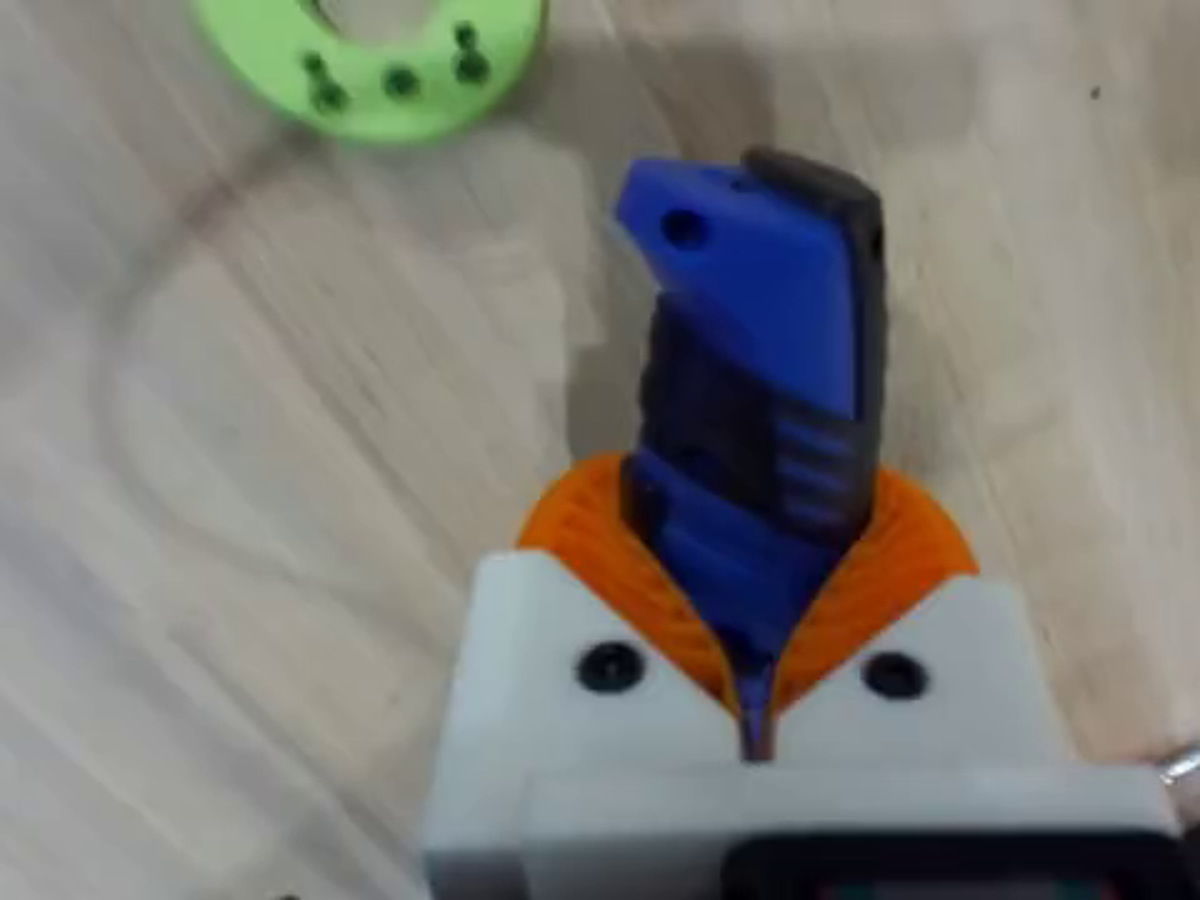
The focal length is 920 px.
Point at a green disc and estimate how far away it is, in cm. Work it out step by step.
Position in the image: (401, 91)
Edge pixels: (236, 71), (521, 71)
Apparent span = 521 - 236 = 285 px
True span ~ 7.3 cm
Distance = focal length * true span / apparent span = 920 * 7.3 / 285 = 23.6 cm
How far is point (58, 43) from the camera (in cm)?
24.5
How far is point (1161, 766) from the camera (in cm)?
43.5
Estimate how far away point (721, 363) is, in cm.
16.6
